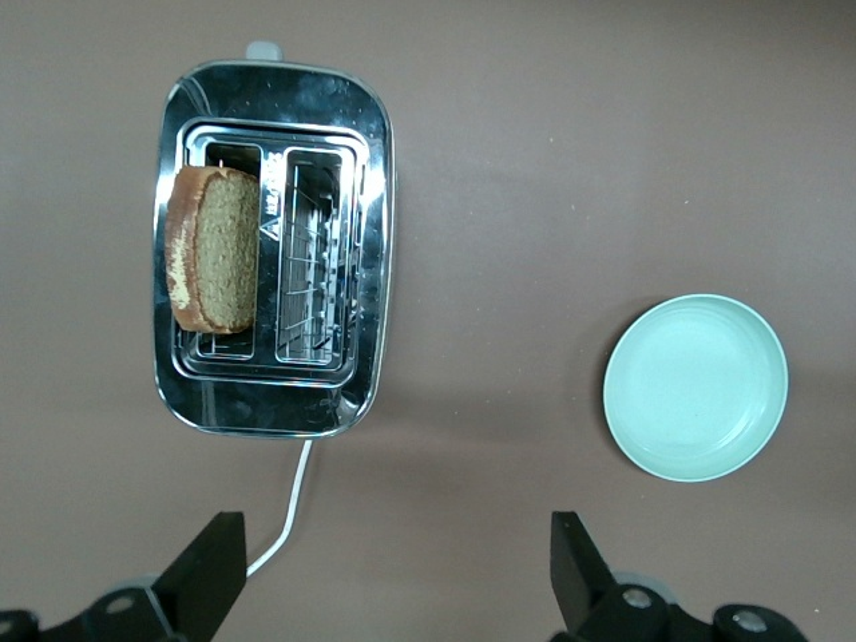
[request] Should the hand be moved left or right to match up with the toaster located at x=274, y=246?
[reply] Left
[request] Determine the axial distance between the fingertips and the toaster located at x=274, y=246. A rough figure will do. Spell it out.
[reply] One hundred eighty-three millimetres
